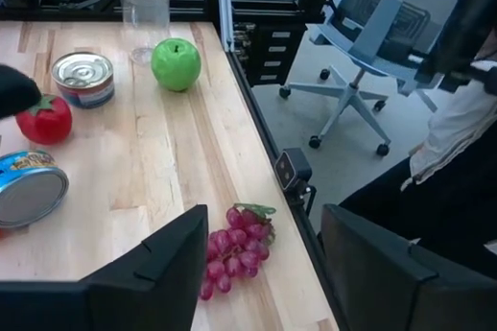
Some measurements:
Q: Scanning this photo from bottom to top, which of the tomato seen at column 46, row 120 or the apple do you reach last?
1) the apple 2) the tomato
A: 1
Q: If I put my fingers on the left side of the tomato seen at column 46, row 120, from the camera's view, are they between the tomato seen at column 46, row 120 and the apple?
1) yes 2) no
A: 2
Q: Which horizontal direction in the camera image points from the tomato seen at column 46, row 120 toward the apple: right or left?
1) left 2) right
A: 2
